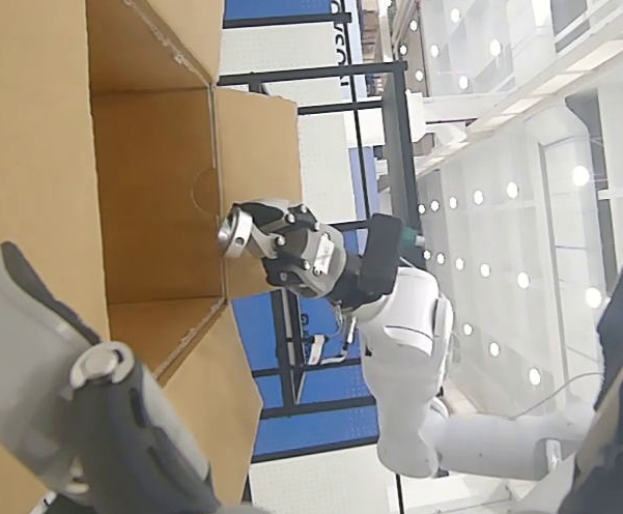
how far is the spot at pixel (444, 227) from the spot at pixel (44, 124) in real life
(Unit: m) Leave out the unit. 6.913
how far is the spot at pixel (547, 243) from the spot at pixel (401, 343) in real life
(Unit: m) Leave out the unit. 5.507
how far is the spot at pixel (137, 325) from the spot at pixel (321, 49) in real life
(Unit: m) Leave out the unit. 3.112
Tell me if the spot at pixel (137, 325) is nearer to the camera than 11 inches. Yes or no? No
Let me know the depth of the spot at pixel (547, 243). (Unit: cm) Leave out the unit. 540.0
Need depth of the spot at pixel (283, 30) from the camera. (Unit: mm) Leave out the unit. 3183
